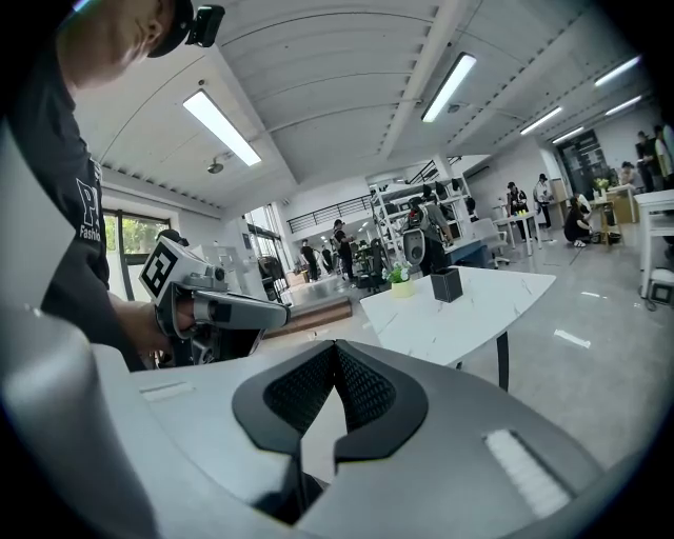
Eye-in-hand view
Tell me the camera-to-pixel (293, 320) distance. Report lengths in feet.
9.3 ft
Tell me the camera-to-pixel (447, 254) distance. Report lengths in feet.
6.0 ft
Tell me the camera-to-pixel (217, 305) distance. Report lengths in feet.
0.5 ft
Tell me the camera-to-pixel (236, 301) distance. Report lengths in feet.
0.5 ft
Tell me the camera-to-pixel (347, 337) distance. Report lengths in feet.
6.4 ft
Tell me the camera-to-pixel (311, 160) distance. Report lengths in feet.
8.6 ft
